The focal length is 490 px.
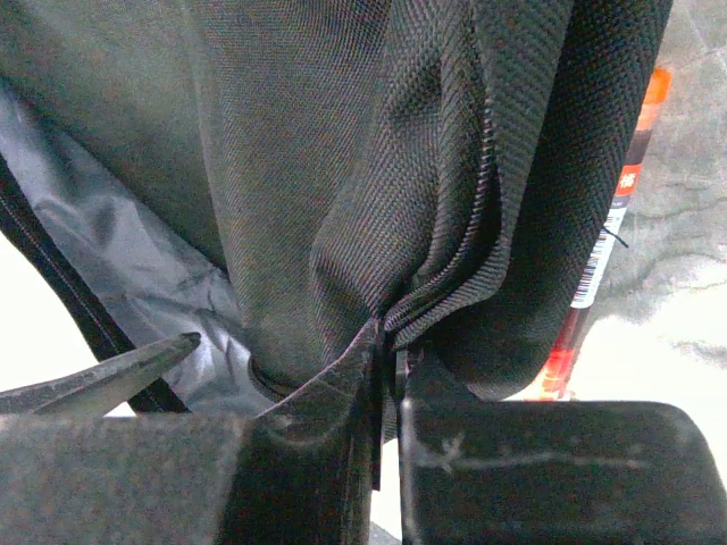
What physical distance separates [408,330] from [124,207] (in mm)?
196

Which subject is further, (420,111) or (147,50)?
(147,50)

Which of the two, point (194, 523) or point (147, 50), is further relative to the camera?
point (147, 50)

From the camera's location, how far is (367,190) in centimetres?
11.3

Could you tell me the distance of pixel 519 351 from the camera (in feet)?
0.406

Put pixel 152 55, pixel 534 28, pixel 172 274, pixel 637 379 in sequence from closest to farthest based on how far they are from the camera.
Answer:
pixel 534 28, pixel 637 379, pixel 152 55, pixel 172 274

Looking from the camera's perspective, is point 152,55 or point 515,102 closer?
point 515,102

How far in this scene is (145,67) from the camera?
0.201m

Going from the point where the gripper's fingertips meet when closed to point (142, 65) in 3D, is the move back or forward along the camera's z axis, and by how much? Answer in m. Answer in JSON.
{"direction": "forward", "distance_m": 0.052}

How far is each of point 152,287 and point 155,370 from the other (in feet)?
0.270

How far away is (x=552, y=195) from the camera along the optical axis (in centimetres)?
9.7

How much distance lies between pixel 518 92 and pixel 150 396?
204mm

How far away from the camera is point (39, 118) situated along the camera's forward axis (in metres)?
0.258

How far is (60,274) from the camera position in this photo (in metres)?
0.250

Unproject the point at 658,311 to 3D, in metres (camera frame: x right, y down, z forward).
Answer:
(0.073, 0.010, 0.115)

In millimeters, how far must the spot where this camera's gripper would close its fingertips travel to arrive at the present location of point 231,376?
108

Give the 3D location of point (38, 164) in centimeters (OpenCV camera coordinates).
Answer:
(-15.7, -5.3, 25.6)

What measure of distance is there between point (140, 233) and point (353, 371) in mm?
195

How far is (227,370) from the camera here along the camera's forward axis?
8.96 inches

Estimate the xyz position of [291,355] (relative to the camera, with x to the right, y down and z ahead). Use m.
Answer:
(-0.026, 0.031, 0.186)

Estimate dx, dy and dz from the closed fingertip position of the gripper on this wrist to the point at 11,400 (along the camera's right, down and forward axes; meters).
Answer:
(-0.117, 0.021, 0.012)

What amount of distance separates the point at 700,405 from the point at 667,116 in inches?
2.90

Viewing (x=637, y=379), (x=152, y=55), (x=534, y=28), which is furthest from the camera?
(x=152, y=55)

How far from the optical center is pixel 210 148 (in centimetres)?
17.4

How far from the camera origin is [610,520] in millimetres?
27

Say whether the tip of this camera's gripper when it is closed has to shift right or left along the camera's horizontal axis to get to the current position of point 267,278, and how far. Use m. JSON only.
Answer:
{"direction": "left", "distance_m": 0.043}
